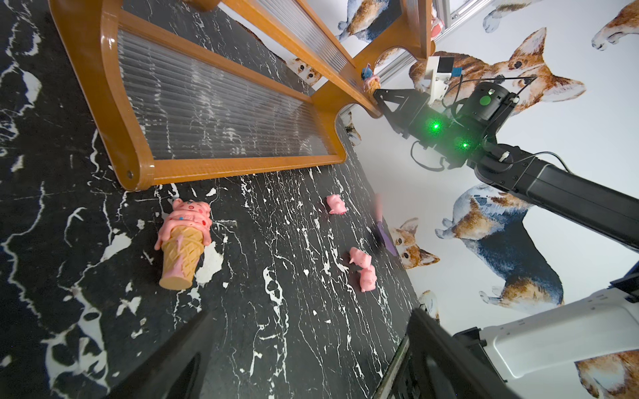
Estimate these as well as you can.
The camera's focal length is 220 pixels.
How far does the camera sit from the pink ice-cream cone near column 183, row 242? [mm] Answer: about 173mm
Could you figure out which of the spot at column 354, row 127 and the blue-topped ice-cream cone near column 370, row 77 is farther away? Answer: the spot at column 354, row 127
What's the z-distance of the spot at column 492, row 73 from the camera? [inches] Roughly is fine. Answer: about 26in
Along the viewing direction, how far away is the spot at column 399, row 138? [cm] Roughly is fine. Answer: about 80cm
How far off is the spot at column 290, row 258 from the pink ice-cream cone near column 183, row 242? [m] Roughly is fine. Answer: about 0.16m
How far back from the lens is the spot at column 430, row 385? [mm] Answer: about 83mm
